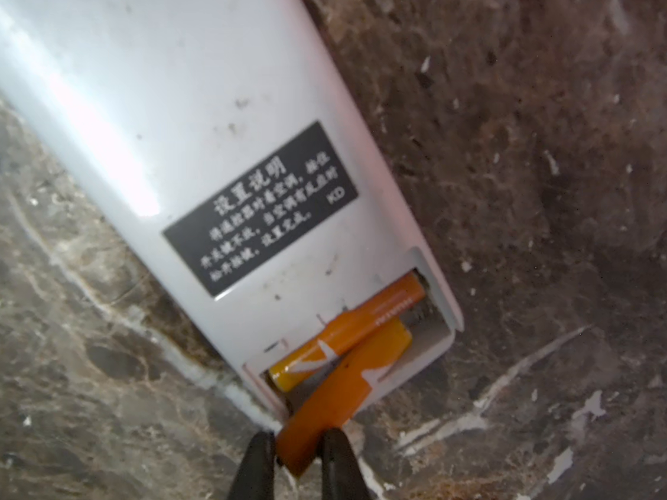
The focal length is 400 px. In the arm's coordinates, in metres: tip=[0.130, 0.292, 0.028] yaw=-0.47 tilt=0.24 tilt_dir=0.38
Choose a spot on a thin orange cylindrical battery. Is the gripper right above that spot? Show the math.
Thin orange cylindrical battery: pixel (345, 379)
Going straight down, the gripper lands at: (290, 454)
Offset right in the image ≈ 0.014 m
Offset up in the image ≈ 0.017 m
Image right, in the arm's axes = (cos(yaw), sin(yaw)) = (cos(-0.47), sin(-0.47)) = (0.892, -0.453)
Image up, in the arm's axes = (-sin(yaw), cos(yaw)) = (0.453, 0.892)
Move = offset right × image right + offset up × image up = 0.014 × (0.892, -0.453) + 0.017 × (0.453, 0.892) = (0.020, 0.009) m
New position = tip + move = (0.130, 0.292) + (0.020, 0.009) = (0.150, 0.301) m
Length of the move = √(0.020² + 0.009²) = 0.022 m
Lined up (within 0.02 m)? 0.022 ≥ 0.02, so no
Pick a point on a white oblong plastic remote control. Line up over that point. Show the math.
White oblong plastic remote control: pixel (132, 72)
Going straight down, the gripper lands at: (290, 454)
Offset right in the image ≈ -0.027 m
Offset up in the image ≈ 0.079 m
Image right, in the arm's axes = (cos(yaw), sin(yaw)) = (cos(-0.47), sin(-0.47)) = (0.892, -0.453)
Image up, in the arm's axes = (-sin(yaw), cos(yaw)) = (0.453, 0.892)
Move = offset right × image right + offset up × image up = -0.027 × (0.892, -0.453) + 0.079 × (0.453, 0.892) = (0.012, 0.083) m
New position = tip + move = (0.130, 0.292) + (0.012, 0.083) = (0.142, 0.375) m
Length of the move = √(0.012² + 0.083²) = 0.084 m
Lined up before moving (within 0.02 m)? 0.084 ≥ 0.02, so no
